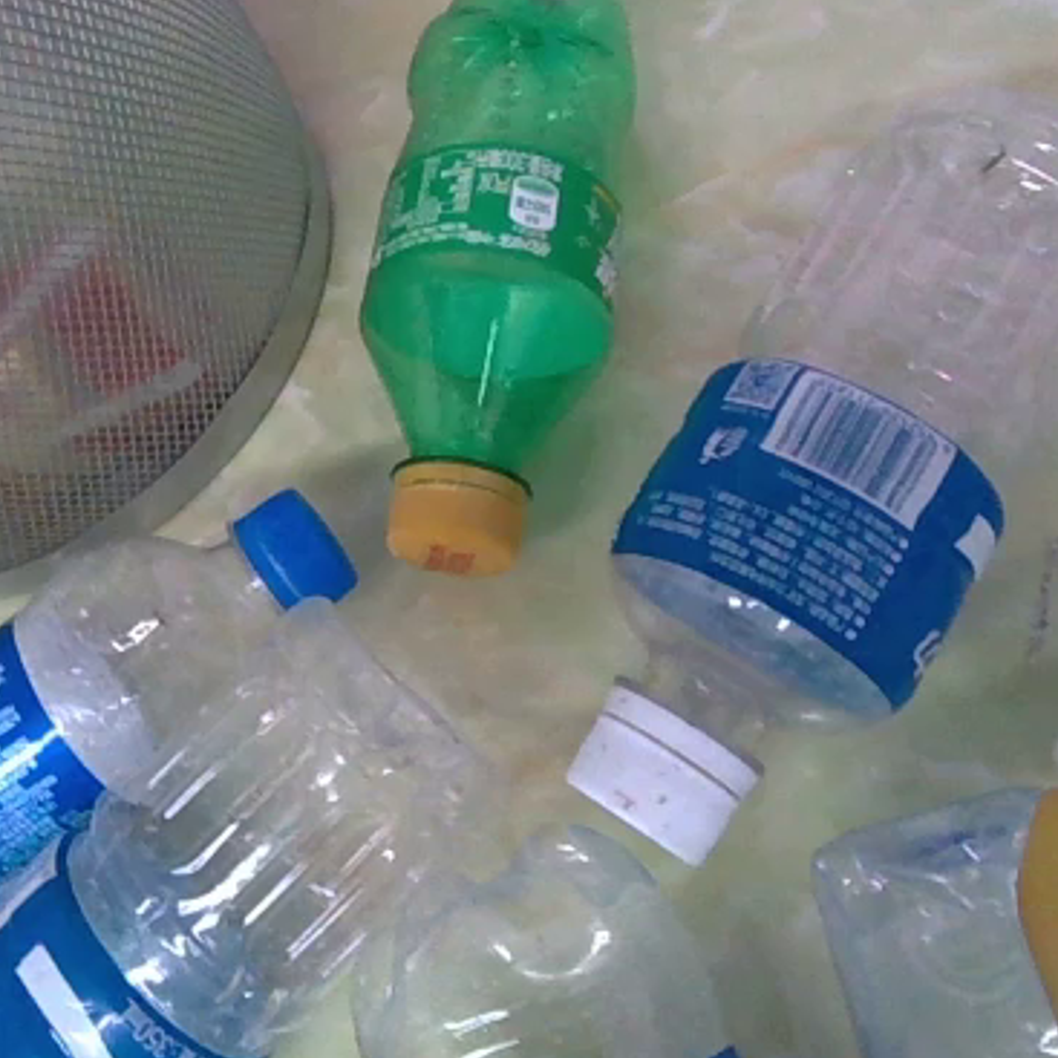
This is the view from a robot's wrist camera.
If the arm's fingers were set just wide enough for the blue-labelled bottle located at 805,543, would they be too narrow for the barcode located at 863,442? No
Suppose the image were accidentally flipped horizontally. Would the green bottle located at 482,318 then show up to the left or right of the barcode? Right
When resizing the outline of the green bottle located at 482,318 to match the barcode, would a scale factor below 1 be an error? No
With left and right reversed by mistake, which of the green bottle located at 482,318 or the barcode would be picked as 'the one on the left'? The barcode
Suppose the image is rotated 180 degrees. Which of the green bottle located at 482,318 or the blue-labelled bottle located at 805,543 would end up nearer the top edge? The blue-labelled bottle
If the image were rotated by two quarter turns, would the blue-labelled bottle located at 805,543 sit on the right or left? Left
